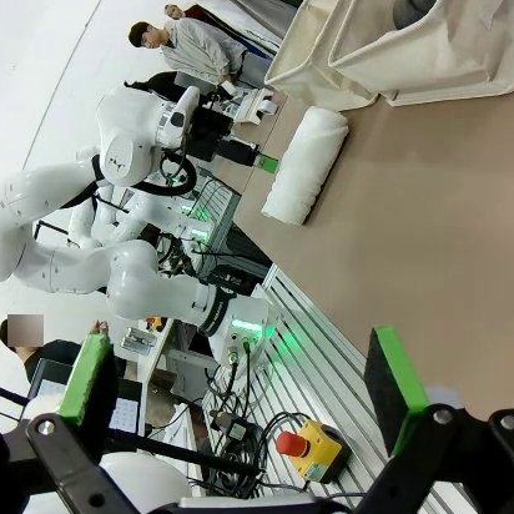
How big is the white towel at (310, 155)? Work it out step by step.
Real span ~ 20.5 cm
Endpoints: (278, 220), (332, 112)
Span in pixels = sqrt((332 - 278)**2 + (220 - 112)**2) = 121 px
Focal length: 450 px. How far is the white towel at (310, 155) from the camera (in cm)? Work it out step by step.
Distance = focal length * real span / span in pixels = 450 * 20.5 / 121 = 76.2 cm
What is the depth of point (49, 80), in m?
4.02
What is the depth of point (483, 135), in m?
0.43
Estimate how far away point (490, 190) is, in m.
0.39
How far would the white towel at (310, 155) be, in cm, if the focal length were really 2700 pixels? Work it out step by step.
Distance = focal length * real span / span in pixels = 2700 * 20.5 / 121 = 457.4 cm
